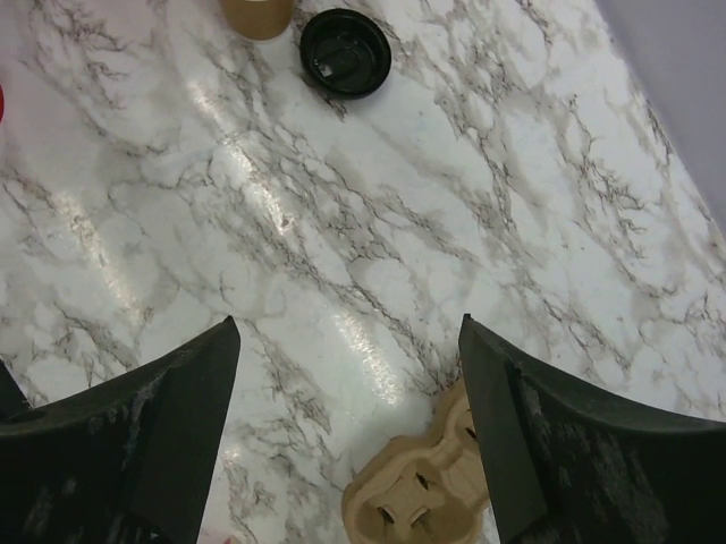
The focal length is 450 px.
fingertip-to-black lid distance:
15.3 inches
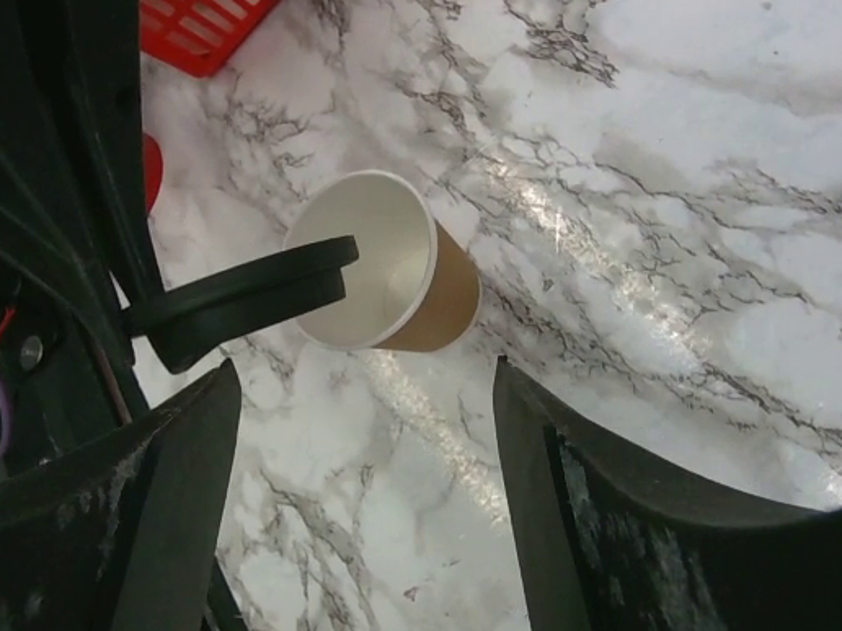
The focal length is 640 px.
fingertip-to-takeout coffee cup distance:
7.9 inches
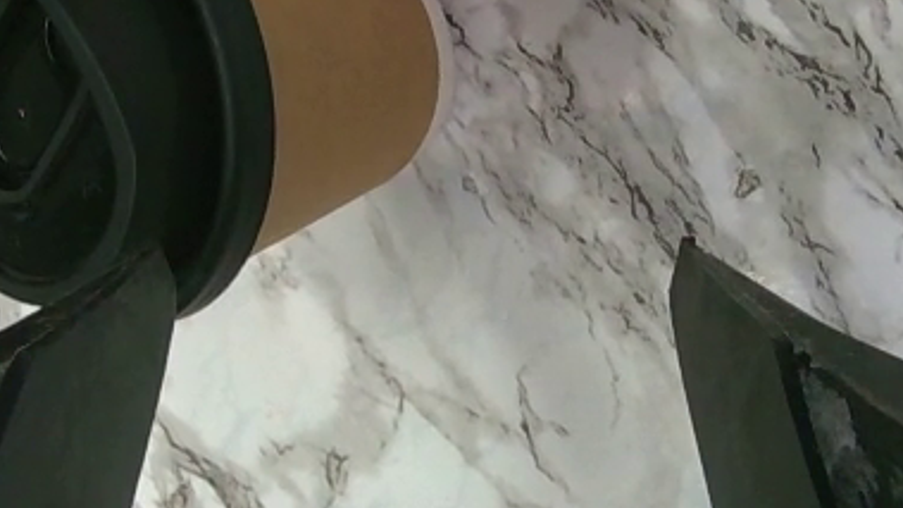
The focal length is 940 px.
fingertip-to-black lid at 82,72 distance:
2.4 inches
